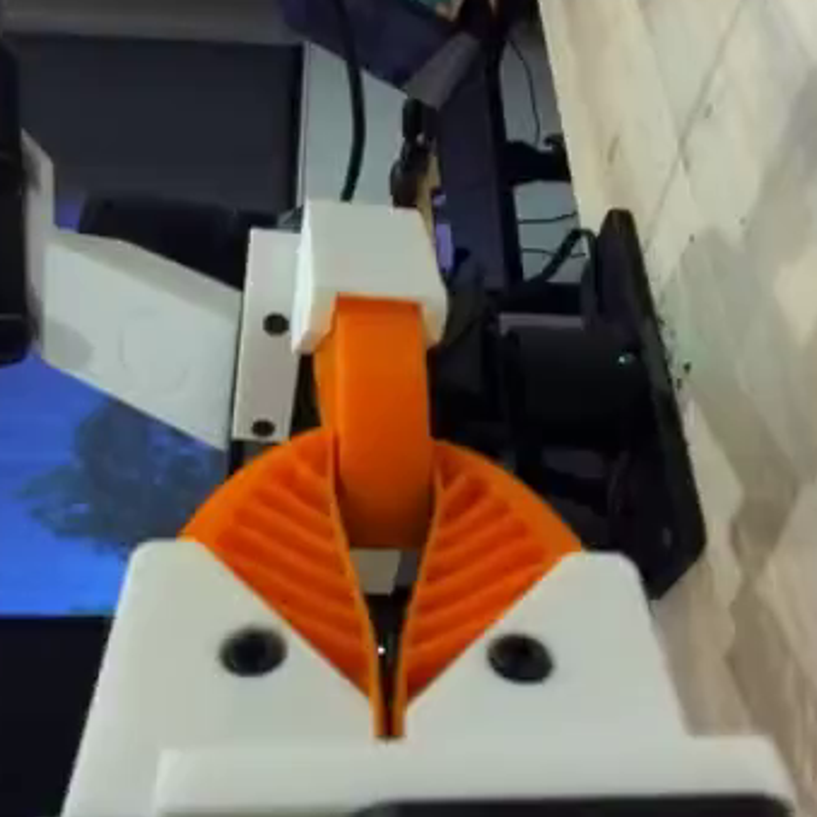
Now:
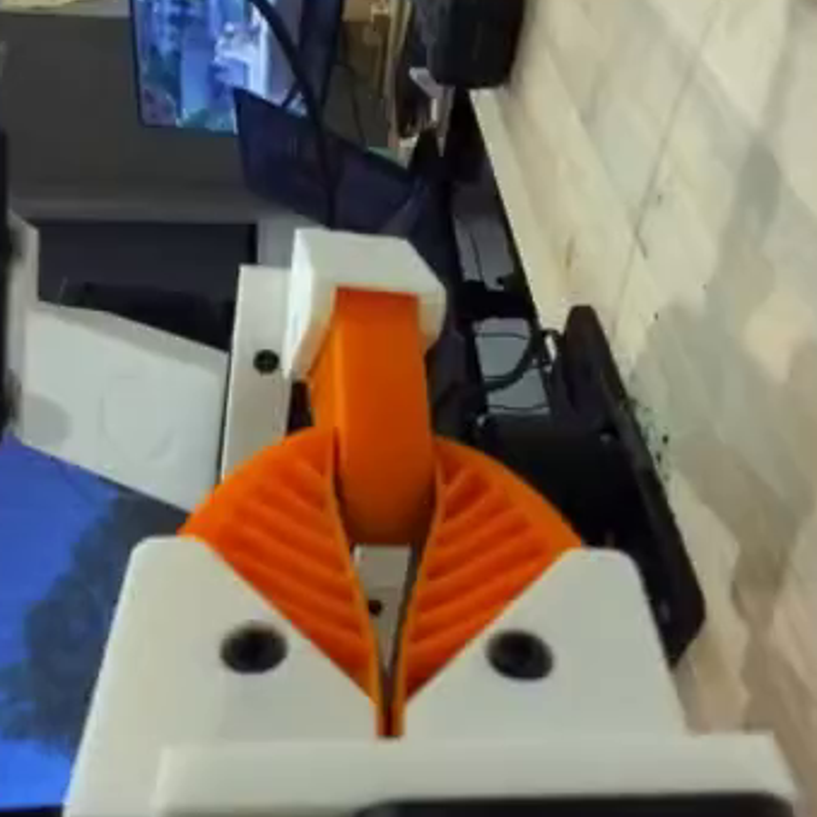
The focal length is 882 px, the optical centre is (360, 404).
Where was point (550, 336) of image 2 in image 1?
[585, 236]
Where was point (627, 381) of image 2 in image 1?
[657, 299]
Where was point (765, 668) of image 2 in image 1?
[753, 610]
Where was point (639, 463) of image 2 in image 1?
[659, 386]
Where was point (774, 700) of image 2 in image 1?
[758, 640]
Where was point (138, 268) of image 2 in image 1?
[177, 92]
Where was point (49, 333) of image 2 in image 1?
[68, 265]
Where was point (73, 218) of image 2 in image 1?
[109, 34]
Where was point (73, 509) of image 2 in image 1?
hidden
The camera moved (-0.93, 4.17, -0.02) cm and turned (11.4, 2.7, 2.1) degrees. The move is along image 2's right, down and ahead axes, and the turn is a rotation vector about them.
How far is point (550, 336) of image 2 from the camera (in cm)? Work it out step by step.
Match in image 1: (585, 236)
Lens distortion: small
Without the rotation = (585, 236) rotated by (-11.4, -2.7, -2.1) degrees = (534, 407)
Parallax in y = 407 − 336 = 71 px
Pixels from centre = 407 − 404 = 3 px
Depth = (focal length × move down − pixels from centre × move ahead) / parallax = (882 × 4.17 − 3 × (-0.02)) / 71 = (3677.94 − (-0.06)) / 71 = 3678 / 71 = 51.8 cm
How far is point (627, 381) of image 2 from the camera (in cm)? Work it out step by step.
Match in image 1: (657, 299)
Lens distortion: small
Without the rotation = (657, 299) rotated by (-11.4, -2.7, -2.1) degrees = (609, 466)
Parallax in y = 466 − 381 = 85 px
Pixels from centre = 466 − 404 = 62 px
Depth = (focal length × move down − pixels from centre × move ahead) / parallax = (882 × 4.17 − 62 × (-0.02)) / 85 = (3677.94 − (-1.24)) / 85 = 3679.18 / 85 = 43.3 cm
